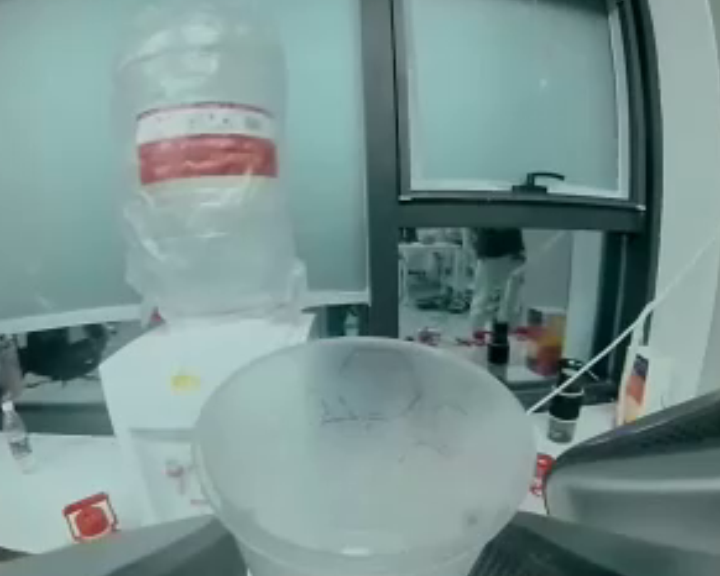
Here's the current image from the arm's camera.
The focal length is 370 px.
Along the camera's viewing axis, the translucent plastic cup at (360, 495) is 10.0cm out.
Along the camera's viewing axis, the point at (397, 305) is 104.4cm out.
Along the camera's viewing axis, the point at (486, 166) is 106.2cm out.
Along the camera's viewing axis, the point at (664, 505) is 6.2cm out.
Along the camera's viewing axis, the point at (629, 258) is 118.1cm out.
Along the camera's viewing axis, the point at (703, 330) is 86.2cm out.
